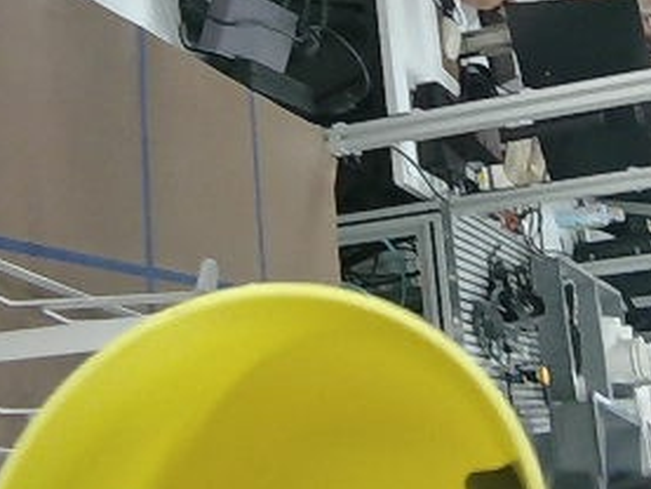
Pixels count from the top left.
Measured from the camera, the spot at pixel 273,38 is 1298mm away.
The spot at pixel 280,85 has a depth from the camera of 1311mm.
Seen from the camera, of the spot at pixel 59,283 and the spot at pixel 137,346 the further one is the spot at pixel 59,283.
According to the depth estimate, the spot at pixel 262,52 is 1285mm from the camera.
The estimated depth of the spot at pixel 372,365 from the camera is 196mm.
